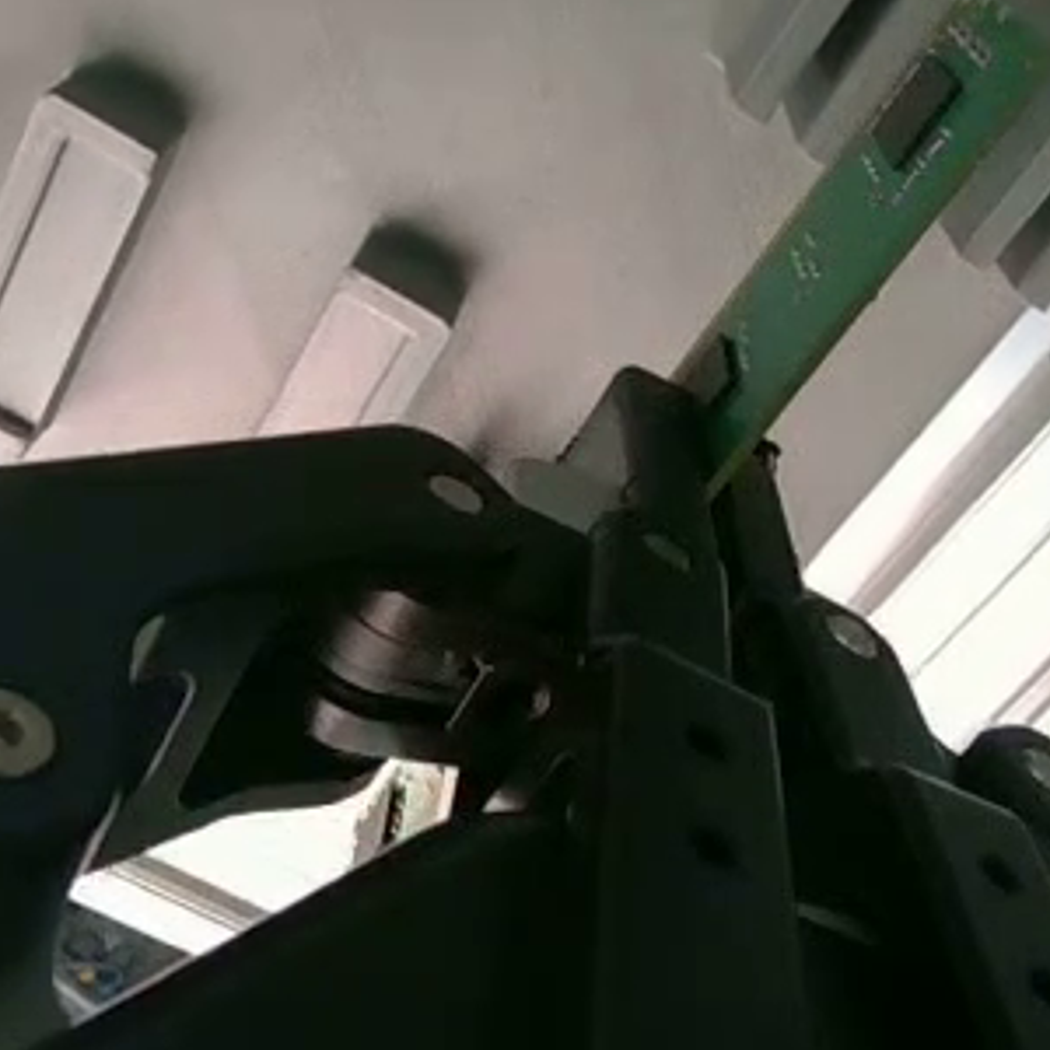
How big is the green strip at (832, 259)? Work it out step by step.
True size ≈ 5.1 cm
Edges: (712, 415), (1017, 19)
Apparent size = √((1017 − 712)² + (415 − 19)²) = 500 px
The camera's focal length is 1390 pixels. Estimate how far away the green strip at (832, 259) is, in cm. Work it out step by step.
Depth = focal length × true size ÷ apparent size = 1390 × 5.1 ÷ 500 = 14.2 cm
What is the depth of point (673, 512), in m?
0.133
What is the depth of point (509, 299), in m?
0.213
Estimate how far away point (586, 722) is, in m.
0.097
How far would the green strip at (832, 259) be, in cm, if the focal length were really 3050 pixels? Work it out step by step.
Depth = focal length × true size ÷ apparent size = 3050 × 5.1 ÷ 500 = 31.1 cm
